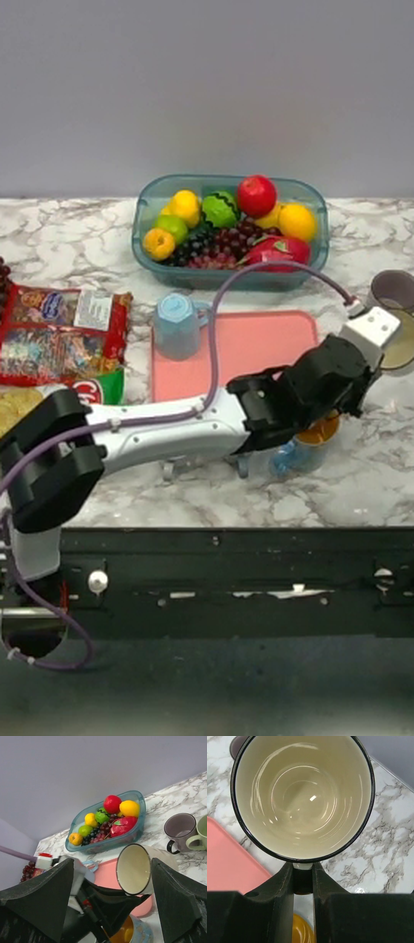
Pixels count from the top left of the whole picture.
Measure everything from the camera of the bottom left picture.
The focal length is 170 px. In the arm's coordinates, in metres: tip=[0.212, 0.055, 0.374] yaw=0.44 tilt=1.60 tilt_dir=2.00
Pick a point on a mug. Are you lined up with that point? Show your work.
Mug: at (136, 868)
Spot straight below the gripper: (195, 940)
Error right in the image ≈ -0.042 m
Error up in the image ≈ 0.091 m
Image right, in the arm's axes = (cos(yaw), sin(yaw)) = (cos(0.44), sin(0.44)) = (0.905, 0.426)
Image up, in the arm's axes = (-sin(yaw), cos(yaw)) = (-0.426, 0.905)
Move = error right × image right + error up × image up = -0.042 × (0.905, 0.426) + 0.091 × (-0.426, 0.905) = (-0.077, 0.064) m
Goal = tip + move = (0.212, 0.055) + (-0.077, 0.064) = (0.135, 0.119) m
Distance to move = √((-0.077)² + 0.064²) = 0.100 m
Lined up (within 0.02 m)? 0.100 ≥ 0.02, so no
